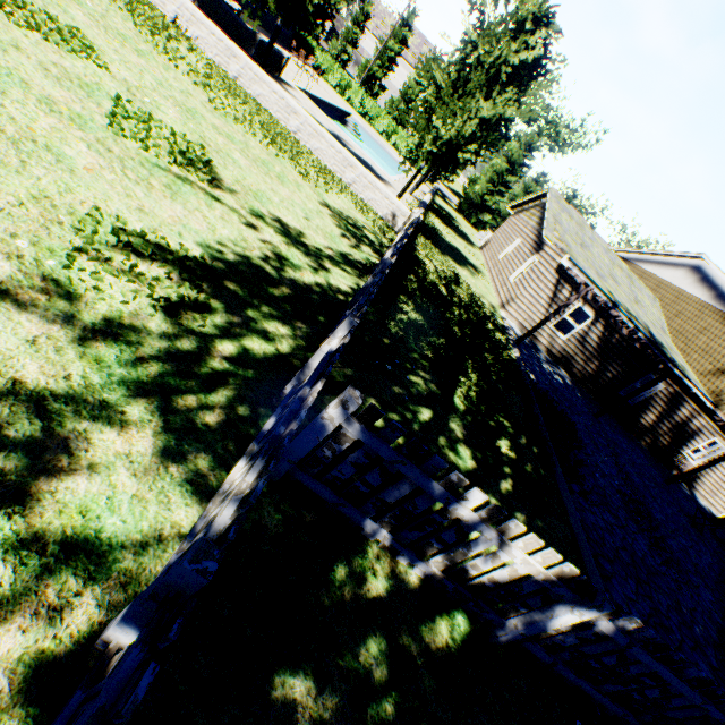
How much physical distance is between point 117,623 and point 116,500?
946mm

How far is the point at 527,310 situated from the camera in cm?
1678

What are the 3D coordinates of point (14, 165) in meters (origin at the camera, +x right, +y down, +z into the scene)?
(-3.60, -2.03, 3.75)

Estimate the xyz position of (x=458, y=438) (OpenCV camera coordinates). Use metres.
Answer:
(1.63, 1.30, 6.16)

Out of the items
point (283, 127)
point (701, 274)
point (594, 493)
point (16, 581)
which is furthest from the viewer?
point (701, 274)

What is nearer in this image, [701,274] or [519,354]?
[519,354]

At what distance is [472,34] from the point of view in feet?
38.4

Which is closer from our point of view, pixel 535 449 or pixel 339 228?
pixel 535 449

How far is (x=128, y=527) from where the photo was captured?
2398 mm

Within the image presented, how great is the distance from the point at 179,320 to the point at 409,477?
285 cm

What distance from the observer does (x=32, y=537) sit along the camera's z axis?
2.08m

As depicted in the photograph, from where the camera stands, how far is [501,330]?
14.0m

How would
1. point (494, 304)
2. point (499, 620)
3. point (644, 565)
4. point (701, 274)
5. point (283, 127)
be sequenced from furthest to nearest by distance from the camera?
point (701, 274)
point (494, 304)
point (283, 127)
point (644, 565)
point (499, 620)

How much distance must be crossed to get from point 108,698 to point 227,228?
225 inches

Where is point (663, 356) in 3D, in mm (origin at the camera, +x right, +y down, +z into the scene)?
(13366, -277, 16109)

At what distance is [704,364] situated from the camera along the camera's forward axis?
1839cm

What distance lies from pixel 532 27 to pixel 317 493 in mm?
14762

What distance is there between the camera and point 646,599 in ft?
22.5

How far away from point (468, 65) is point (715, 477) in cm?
2262

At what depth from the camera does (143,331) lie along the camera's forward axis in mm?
3463

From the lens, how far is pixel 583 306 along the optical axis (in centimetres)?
1616

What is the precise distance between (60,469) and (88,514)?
359 millimetres

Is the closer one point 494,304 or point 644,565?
point 644,565
